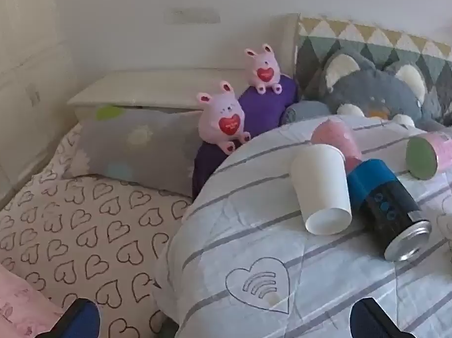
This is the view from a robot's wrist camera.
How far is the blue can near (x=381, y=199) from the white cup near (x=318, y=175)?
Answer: That's roughly 74 mm.
